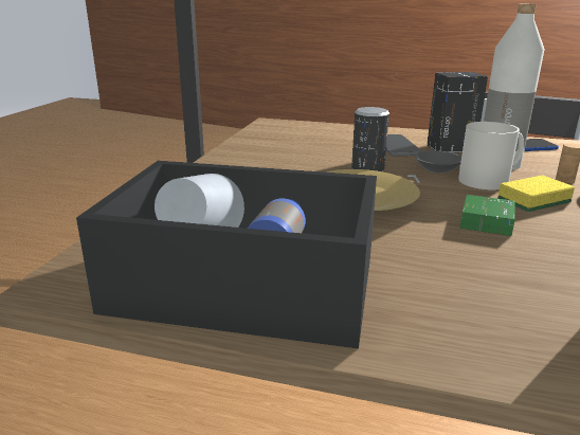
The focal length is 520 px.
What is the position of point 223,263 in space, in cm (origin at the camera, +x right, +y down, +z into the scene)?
(-6.7, 4.6, 52.6)

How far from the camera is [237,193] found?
2.204 feet

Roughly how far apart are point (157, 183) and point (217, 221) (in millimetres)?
129

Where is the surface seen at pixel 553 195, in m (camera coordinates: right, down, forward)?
(0.442, -0.037, 0.877)

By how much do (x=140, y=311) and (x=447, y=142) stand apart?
2.711ft

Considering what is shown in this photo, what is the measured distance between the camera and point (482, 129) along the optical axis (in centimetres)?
100.5

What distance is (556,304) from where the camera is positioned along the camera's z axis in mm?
614

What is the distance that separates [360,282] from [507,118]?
682 mm

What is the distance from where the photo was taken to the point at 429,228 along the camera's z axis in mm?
807

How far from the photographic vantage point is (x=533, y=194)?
0.862m

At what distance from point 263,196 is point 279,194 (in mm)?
24

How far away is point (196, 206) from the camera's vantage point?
0.587 meters

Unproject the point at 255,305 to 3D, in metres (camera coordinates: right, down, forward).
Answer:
(-0.036, 0.091, 0.539)

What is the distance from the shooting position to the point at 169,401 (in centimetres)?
173.3

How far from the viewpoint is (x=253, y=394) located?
176.8 cm

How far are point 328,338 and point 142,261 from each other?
211 millimetres

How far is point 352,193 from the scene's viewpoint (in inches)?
26.33
